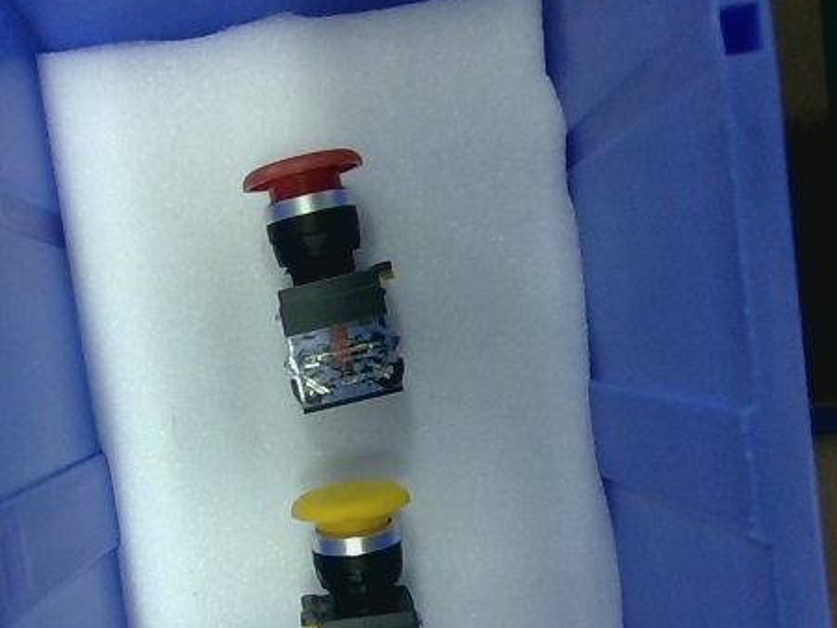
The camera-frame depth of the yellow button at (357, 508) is 27 cm.
